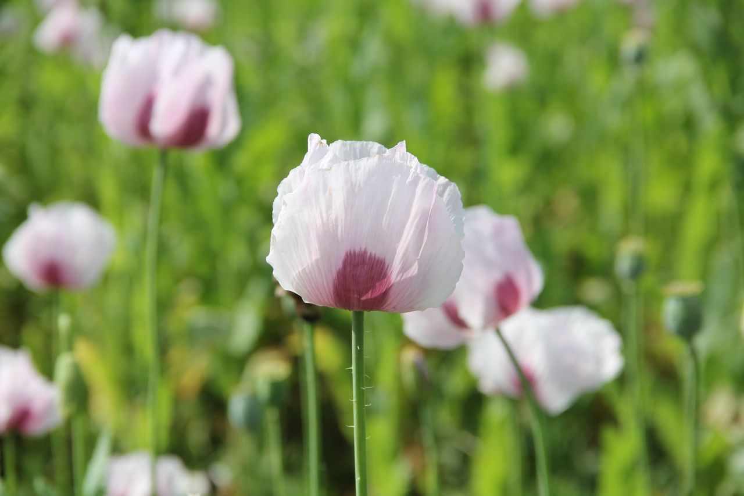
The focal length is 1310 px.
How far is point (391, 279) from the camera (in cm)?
57.8
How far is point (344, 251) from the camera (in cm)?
57.5
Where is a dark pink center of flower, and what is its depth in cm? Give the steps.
Location: (361, 281)
Opposite edges: (353, 309), (371, 253)
Apparent span = sqrt((371 - 353)**2 + (309 - 253)**2) = 59 px
Real span ~ 2.6 cm
Distance = focal length * real span / apparent span = 1310 * 2.6 / 59 = 57.7 cm
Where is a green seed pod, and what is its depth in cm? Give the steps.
Location: (70, 385)
Opposite edges: (64, 353), (76, 413)
Apparent span = sqrt((76 - 64)**2 + (413 - 353)**2) = 61 px
Real span ~ 3.8 cm
Distance = focal length * real span / apparent span = 1310 * 3.8 / 61 = 81.6 cm
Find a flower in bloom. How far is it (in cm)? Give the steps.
Location: (366, 229)
Opposite edges: (274, 207), (461, 252)
Apparent span = sqrt((461 - 274)**2 + (252 - 207)**2) = 192 px
Real span ~ 8.4 cm
Distance = focal length * real span / apparent span = 1310 * 8.4 / 192 = 57.3 cm
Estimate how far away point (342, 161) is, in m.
0.559
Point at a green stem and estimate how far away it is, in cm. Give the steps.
Location: (153, 297)
Opposite edges: (153, 478), (162, 150)
Apparent span = sqrt((162 - 153)**2 + (478 - 150)**2) = 328 px
Real span ~ 21.4 cm
Distance = focal length * real span / apparent span = 1310 * 21.4 / 328 = 85.5 cm
